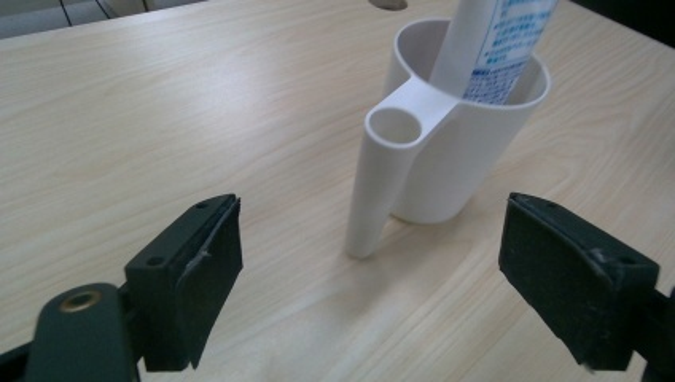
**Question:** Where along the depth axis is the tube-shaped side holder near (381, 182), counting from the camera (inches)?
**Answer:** 5.4 in

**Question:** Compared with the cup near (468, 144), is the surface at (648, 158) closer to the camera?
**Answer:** No

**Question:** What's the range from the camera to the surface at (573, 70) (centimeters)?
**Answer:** 36.0 cm

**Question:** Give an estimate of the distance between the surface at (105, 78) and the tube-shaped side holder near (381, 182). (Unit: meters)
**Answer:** 0.257 m

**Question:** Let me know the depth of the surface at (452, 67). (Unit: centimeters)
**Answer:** 14.3 cm

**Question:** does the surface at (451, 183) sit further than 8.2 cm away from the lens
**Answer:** Yes

